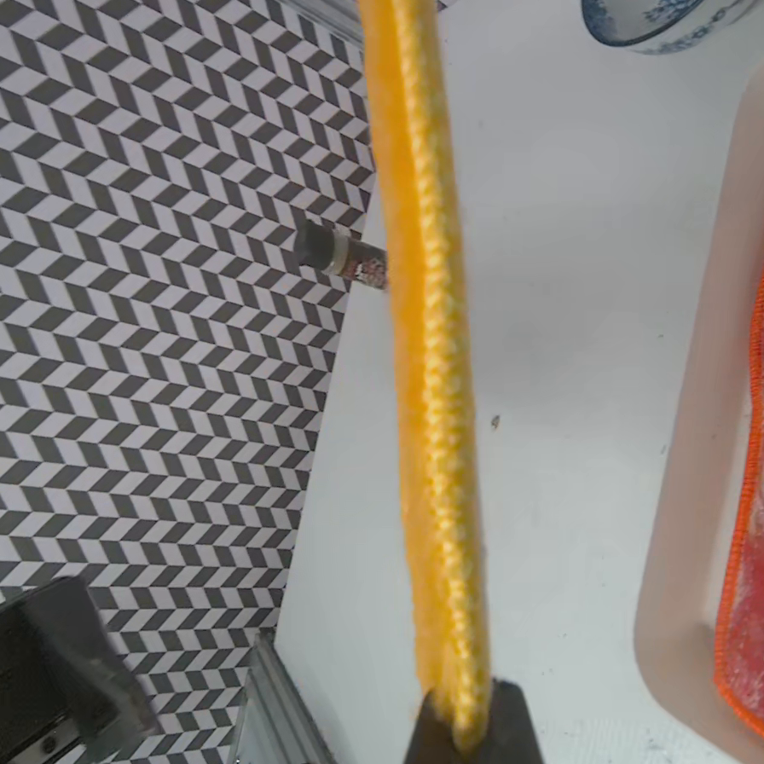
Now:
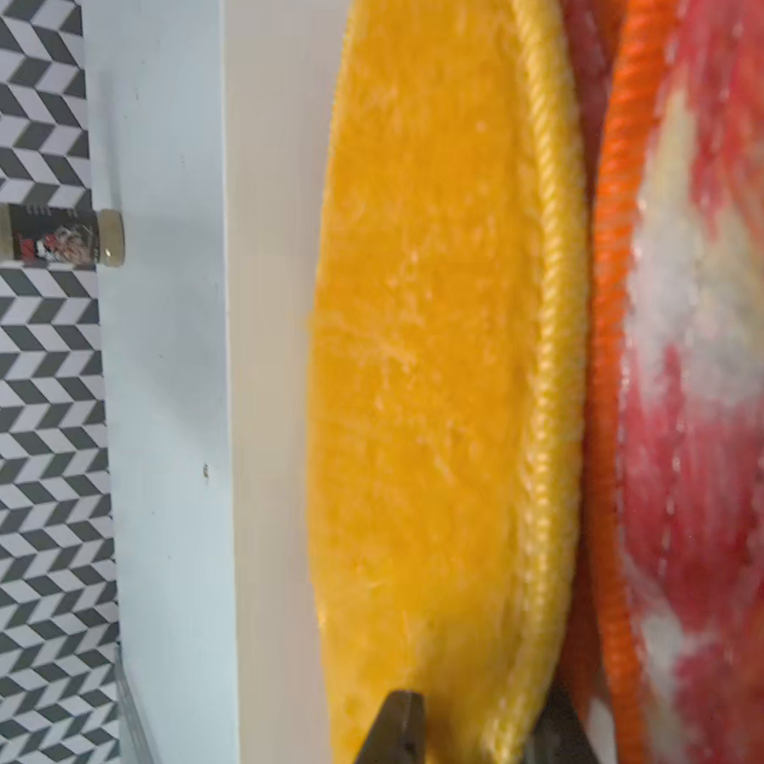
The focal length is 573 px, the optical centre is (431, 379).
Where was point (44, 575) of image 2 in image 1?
[227, 547]
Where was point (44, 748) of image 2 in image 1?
[180, 717]
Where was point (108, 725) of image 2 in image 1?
[231, 714]
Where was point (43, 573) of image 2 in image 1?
[226, 545]
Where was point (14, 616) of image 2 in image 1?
[197, 578]
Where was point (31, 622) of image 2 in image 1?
[207, 589]
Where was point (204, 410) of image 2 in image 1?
[489, 386]
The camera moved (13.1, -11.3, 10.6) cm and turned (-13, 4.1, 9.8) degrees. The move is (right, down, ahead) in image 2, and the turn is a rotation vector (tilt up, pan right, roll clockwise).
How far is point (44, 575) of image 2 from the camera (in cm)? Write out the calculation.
Match in image 1: (227, 547)
Lens distortion: small, but non-square pixels can throw off triangulation
Depth ≈ 59.1 cm
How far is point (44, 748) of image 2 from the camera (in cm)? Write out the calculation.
Match in image 1: (180, 717)
Lens distortion: small, but non-square pixels can throw off triangulation
Depth ≈ 63.0 cm
